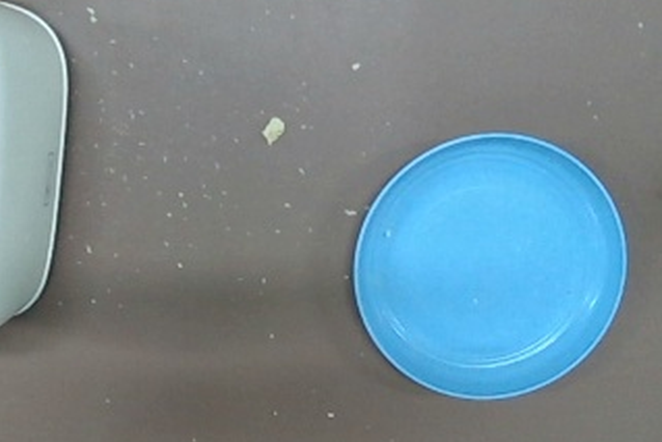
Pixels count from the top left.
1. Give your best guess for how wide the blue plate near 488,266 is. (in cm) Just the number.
19.7
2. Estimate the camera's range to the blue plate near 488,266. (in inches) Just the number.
23.8
